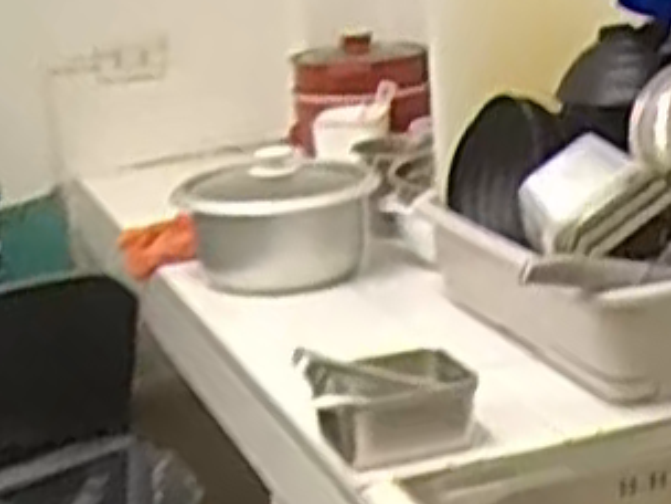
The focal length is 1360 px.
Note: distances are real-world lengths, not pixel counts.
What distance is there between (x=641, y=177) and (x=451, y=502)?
0.33 m

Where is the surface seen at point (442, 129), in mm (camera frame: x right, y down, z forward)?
(114, -131, 1453)

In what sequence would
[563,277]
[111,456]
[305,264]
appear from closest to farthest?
[563,277]
[305,264]
[111,456]

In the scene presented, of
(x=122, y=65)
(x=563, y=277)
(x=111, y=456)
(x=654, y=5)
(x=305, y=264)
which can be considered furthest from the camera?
(x=122, y=65)

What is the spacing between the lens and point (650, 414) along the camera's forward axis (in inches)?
47.15

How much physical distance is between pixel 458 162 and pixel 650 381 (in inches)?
13.14

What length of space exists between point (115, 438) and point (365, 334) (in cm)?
45.1

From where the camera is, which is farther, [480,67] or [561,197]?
[480,67]

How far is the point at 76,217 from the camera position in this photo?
1984 millimetres

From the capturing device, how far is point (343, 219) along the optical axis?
1.59m

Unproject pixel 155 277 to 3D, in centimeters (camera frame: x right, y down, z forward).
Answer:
(-21.3, 3.0, 160.7)

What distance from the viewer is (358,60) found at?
6.701 ft

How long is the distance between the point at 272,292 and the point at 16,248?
0.48m

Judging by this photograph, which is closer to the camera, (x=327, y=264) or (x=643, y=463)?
(x=643, y=463)

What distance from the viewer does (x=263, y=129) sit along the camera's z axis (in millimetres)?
2464

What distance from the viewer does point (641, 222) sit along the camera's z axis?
46.86 inches

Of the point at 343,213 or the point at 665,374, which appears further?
the point at 343,213

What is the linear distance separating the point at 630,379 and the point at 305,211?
50.0cm

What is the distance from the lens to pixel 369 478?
1.09 m

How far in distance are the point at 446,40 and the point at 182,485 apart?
0.68 metres

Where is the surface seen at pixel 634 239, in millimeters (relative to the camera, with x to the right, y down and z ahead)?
(260, -11, 1188)

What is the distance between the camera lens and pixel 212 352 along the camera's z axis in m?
1.49

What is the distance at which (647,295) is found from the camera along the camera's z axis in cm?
115.4
